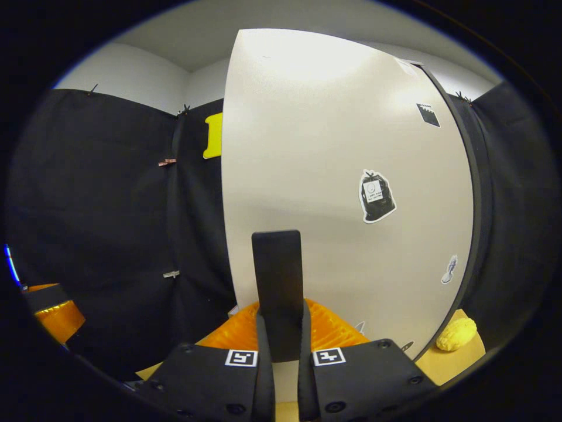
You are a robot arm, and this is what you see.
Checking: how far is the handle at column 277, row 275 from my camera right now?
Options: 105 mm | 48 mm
105 mm
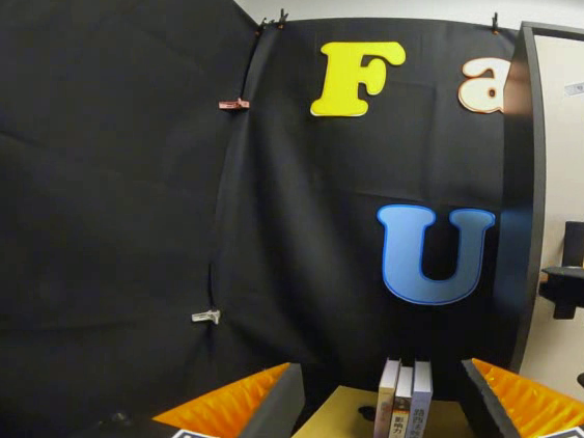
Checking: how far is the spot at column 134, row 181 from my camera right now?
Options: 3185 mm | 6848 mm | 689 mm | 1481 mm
689 mm
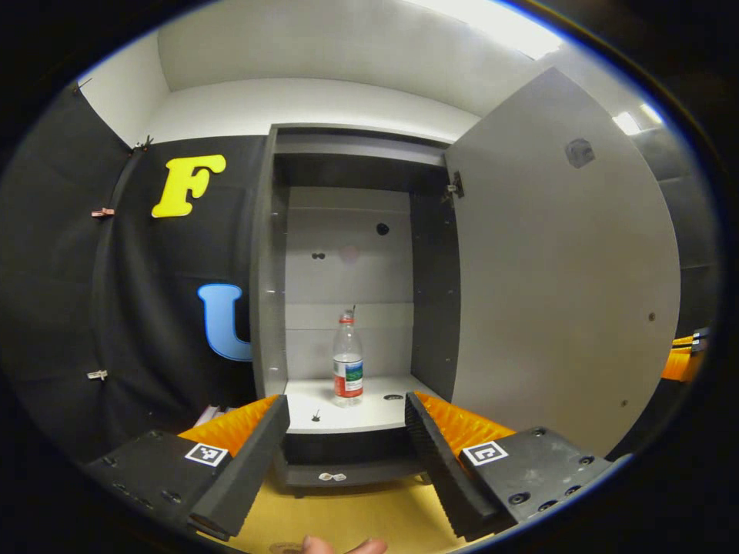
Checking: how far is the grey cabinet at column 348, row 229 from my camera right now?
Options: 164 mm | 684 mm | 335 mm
684 mm
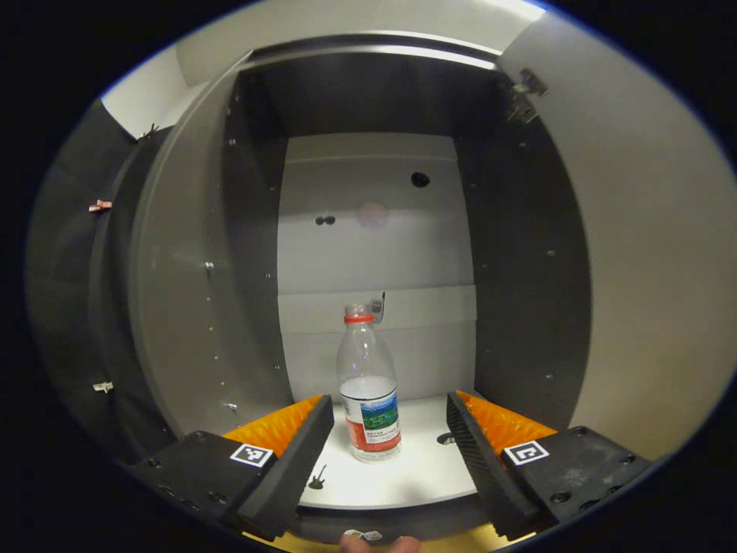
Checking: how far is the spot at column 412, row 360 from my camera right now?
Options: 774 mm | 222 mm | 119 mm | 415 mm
415 mm
